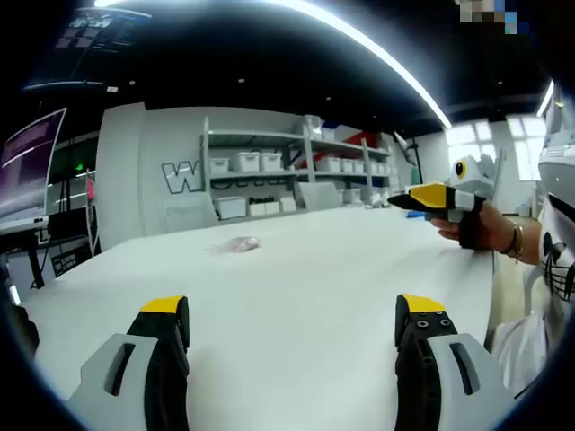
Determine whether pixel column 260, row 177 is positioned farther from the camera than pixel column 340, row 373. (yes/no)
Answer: yes
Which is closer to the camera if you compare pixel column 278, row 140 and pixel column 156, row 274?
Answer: pixel column 156, row 274
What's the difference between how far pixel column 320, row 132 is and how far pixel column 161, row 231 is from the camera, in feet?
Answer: 2.6 feet
